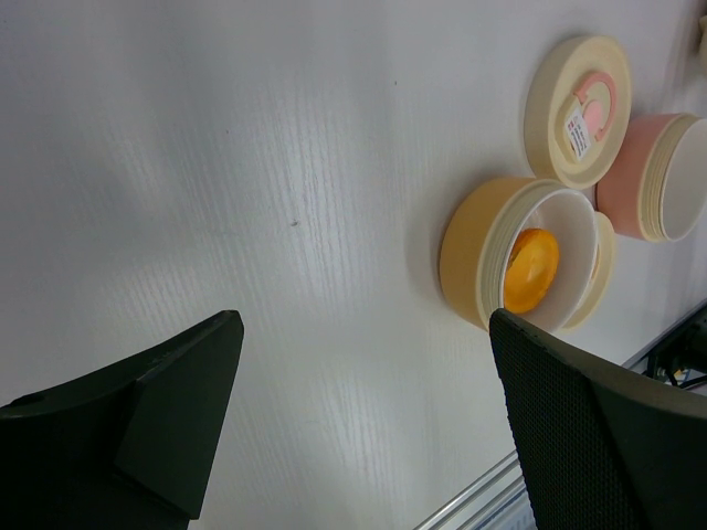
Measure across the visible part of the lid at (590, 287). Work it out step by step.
Physical size ≈ 10.1 cm
Edge pixels: (580, 325), (610, 221)
Apparent size = √((610 - 580)² + (325 - 221)²) = 108 px
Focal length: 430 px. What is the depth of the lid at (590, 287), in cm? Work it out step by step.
Depth = focal length · physical size / apparent size = 430 · 10.1 / 108 = 40.2 cm
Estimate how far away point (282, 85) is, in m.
0.21
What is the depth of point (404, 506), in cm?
36.2
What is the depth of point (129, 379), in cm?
8.7
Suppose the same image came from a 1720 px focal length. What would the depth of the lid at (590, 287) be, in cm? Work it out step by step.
Depth = focal length · physical size / apparent size = 1720 · 10.1 / 108 = 160.9 cm
